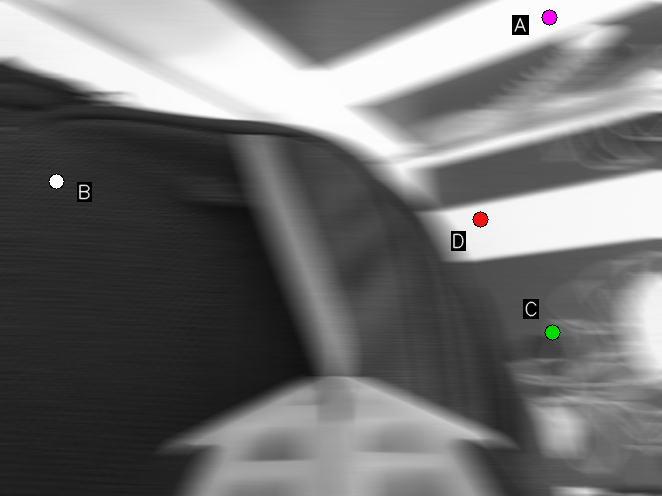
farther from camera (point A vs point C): point C
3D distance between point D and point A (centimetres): 41.3
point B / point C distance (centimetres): 80.4
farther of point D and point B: point D
